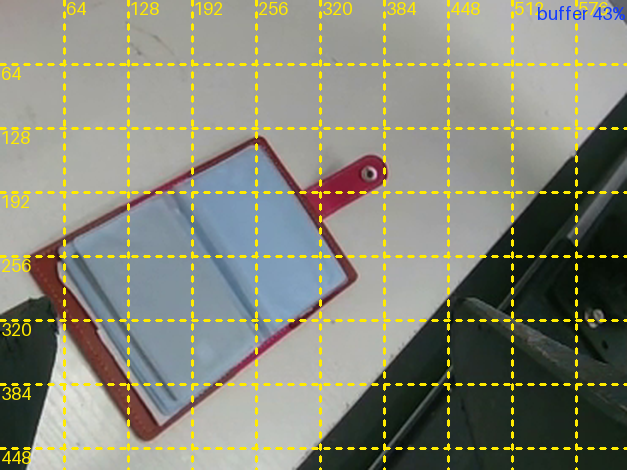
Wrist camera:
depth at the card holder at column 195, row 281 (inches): 13.1
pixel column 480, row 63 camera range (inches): 21.1
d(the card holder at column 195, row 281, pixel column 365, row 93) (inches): 7.7
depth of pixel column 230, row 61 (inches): 15.9
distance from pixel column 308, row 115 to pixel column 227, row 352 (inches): 6.6
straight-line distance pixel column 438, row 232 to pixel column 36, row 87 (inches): 10.4
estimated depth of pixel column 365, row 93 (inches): 18.0
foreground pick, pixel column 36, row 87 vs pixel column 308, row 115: pixel column 36, row 87
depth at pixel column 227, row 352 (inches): 13.0
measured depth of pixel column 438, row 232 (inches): 17.7
